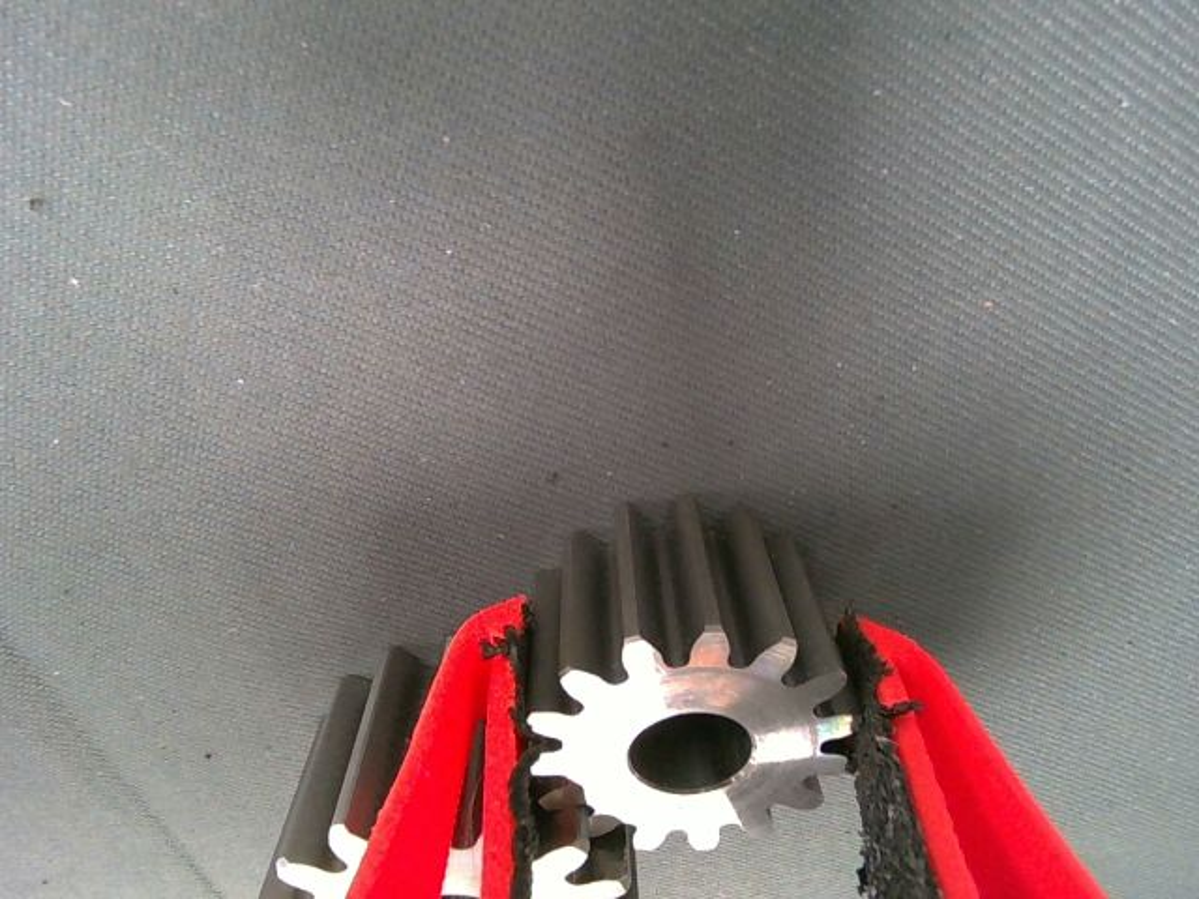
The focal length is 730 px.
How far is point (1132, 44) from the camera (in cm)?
7.5
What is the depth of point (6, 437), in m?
0.089
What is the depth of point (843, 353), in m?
0.090
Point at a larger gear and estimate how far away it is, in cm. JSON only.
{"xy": [684, 641], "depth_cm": 7.9}
